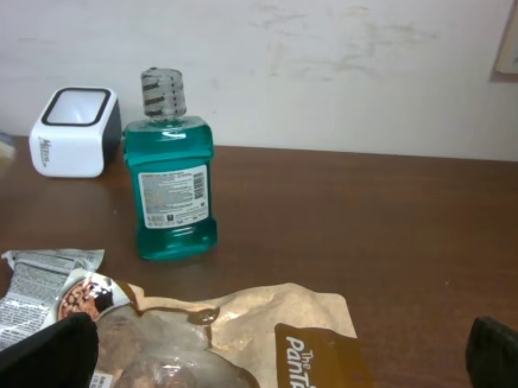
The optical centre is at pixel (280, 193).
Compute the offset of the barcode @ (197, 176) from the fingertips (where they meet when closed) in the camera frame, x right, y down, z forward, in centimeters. (-7.3, -5.0, 24.9)
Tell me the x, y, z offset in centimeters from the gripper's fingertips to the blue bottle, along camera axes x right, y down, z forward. (-9.1, -7.9, 22.2)
